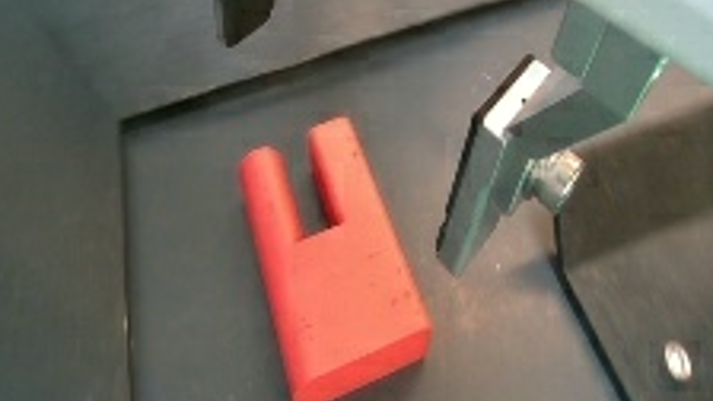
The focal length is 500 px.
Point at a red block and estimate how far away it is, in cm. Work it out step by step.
Position in the image: (348, 310)
Endpoints: (266, 286), (397, 235)
Apparent span = √((397 - 266)² + (286 - 235)²) = 141 px
Real span ≈ 6.2 cm
Distance = focal length · real span / apparent span = 500 · 6.2 / 141 = 22.0 cm
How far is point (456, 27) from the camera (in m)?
0.329
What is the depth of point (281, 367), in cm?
22.9
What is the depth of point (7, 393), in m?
0.183
